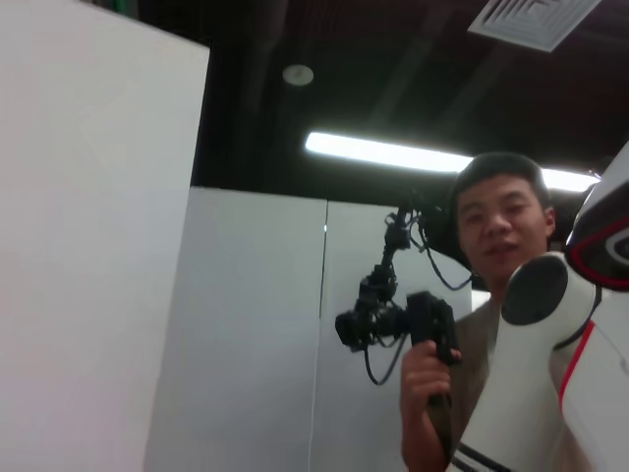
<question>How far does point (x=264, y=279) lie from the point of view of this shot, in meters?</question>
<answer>1.47</answer>
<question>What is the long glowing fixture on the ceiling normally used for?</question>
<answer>Lighting a room</answer>
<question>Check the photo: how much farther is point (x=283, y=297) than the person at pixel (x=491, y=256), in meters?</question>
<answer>0.47</answer>
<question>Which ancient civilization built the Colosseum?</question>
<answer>The ancient Romans built the Colosseum.</answer>
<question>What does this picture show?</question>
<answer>A dark-haired person holds a black jointed device with cables beside a white machine, with pale panels around and a dark ceiling above.</answer>
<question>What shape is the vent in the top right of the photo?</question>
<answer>The vent is four-sided, with nested square-like slats.</answer>
